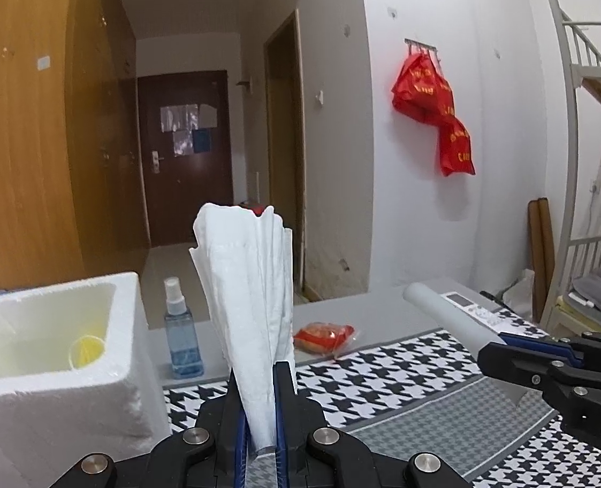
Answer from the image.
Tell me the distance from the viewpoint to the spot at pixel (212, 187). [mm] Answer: ~3716mm
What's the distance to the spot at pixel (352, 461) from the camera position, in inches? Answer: ~2.6in
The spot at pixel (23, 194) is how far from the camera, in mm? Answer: ~992mm
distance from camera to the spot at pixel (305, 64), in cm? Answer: ~188.3cm
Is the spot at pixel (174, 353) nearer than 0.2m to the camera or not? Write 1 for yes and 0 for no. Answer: 0
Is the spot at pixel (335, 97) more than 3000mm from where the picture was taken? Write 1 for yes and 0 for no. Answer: 0
